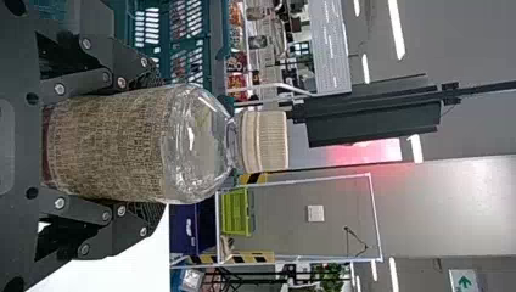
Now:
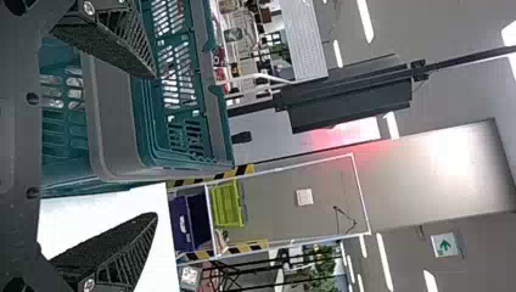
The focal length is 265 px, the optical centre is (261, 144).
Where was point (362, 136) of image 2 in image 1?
[382, 157]
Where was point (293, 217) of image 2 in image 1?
[302, 233]
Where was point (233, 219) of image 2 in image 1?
[239, 228]
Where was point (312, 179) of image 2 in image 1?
[325, 196]
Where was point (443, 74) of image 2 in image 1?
[478, 100]
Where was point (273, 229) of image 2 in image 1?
[280, 242]
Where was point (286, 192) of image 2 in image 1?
[297, 207]
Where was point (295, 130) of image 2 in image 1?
[312, 144]
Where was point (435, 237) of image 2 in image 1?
[453, 272]
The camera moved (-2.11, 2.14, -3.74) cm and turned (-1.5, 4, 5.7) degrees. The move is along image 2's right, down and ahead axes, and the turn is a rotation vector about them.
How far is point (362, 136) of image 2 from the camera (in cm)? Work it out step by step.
In image 1: (382, 157)
Lens distortion: small
Corrected for the turn = (382, 157) rotated by (1.5, -4, -5.7) degrees = (361, 139)
Shift in y = 139 − 136 = 3 px, too small to triangulate
Depth ≈ 220.3 cm
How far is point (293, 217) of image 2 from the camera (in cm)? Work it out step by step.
In image 1: (302, 233)
Lens distortion: small
Corrected for the turn = (302, 233) rotated by (1.5, -4, -5.7) degrees = (291, 221)
Shift in y = 221 − 217 = 4 px, too small to triangulate
Depth ≈ 216.8 cm
